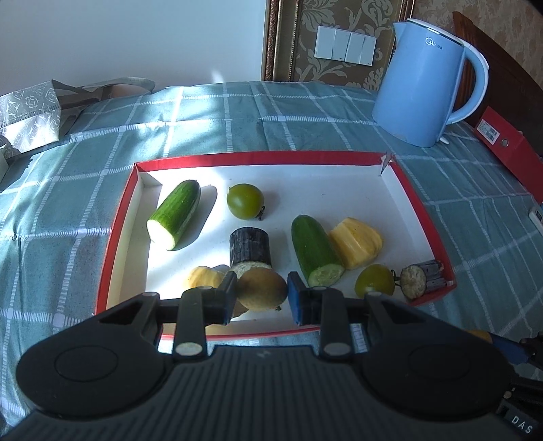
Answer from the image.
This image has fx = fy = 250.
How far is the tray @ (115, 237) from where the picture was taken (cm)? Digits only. 20
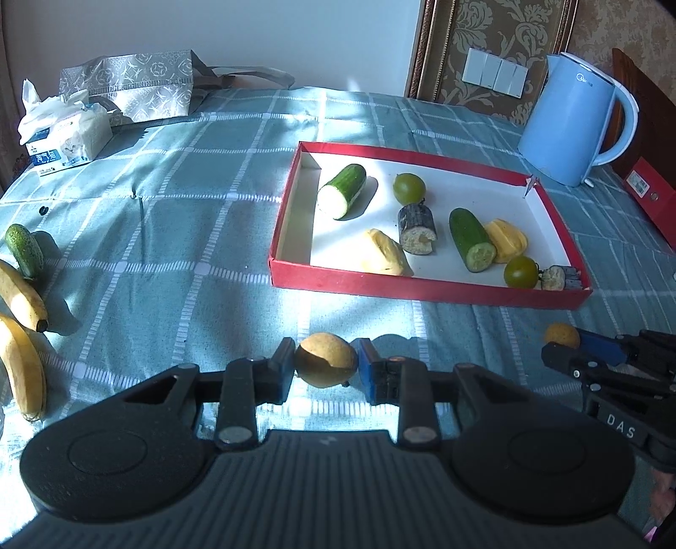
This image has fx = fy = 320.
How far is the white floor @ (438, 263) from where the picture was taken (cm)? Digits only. 28
